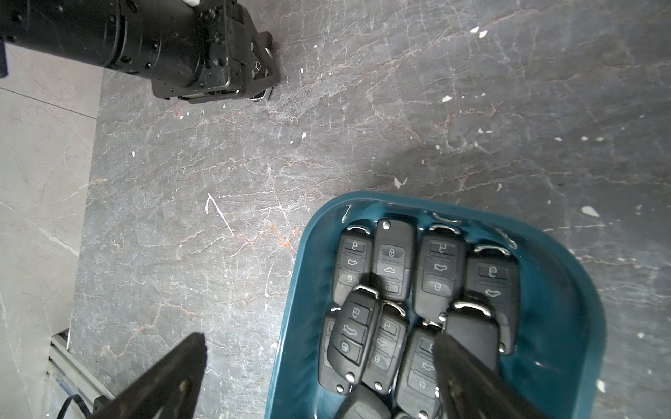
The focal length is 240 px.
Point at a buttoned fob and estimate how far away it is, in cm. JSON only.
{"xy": [355, 248], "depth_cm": 20.5}
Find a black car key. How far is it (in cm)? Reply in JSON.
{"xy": [381, 370], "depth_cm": 19.2}
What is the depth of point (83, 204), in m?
0.511
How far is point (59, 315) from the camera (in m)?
0.504
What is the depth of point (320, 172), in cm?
24.4
